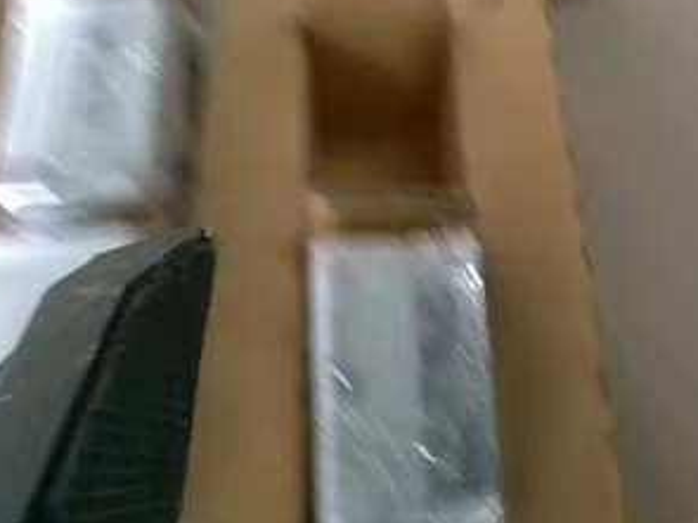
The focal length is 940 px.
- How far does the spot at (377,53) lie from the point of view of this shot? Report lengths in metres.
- 0.170 metres.
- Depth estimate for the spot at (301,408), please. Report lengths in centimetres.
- 13.0 centimetres.
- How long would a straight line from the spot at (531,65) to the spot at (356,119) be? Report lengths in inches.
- 1.6 inches.
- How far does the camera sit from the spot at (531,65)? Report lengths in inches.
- 6.1 inches.
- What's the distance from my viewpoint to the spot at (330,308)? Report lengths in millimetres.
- 124 millimetres.
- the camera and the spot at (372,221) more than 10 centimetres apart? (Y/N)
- Y.
